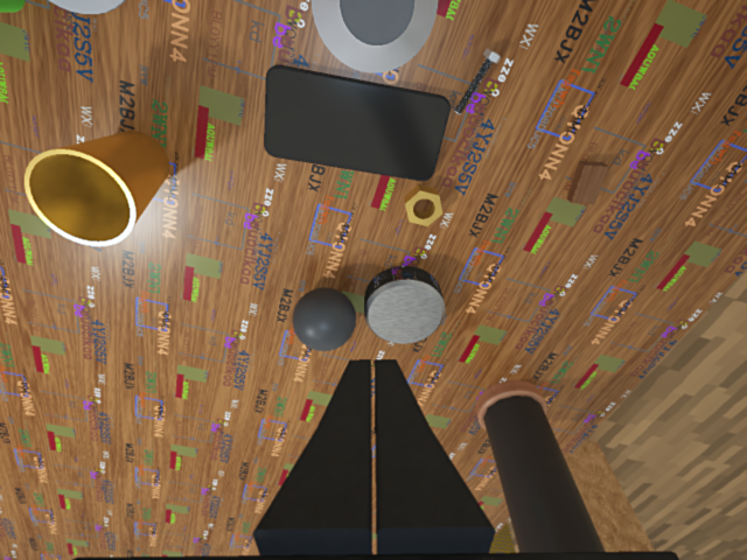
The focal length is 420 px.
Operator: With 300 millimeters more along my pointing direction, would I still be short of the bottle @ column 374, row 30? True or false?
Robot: False
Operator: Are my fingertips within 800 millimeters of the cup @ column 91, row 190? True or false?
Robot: True
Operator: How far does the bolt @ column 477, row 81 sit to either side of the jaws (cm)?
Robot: Right 8.7 centimeters
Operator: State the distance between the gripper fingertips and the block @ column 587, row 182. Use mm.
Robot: 353 millimeters
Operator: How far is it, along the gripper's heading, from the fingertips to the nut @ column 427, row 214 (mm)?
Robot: 289 millimeters
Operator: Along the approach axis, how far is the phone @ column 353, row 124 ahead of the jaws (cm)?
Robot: 29.0 centimeters
